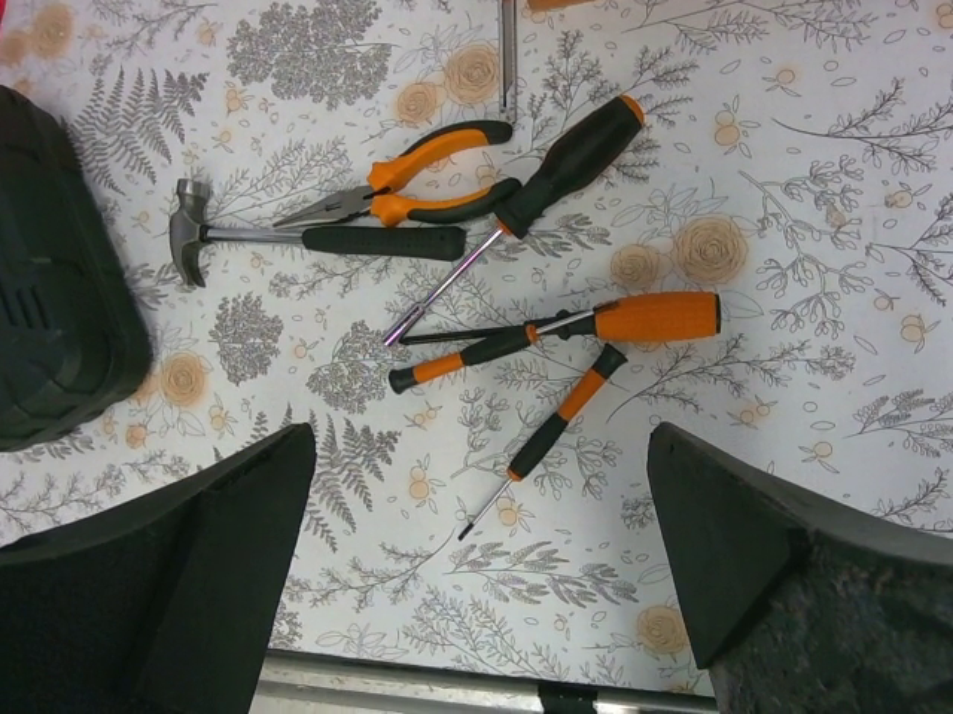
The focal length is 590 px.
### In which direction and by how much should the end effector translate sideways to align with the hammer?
Around 0.9 inches left.

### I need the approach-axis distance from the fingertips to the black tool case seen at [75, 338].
The black tool case is 6.4 inches ahead.

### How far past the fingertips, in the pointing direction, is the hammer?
The hammer is 7.8 inches ahead.

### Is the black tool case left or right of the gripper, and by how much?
Close to 10.0 inches left.

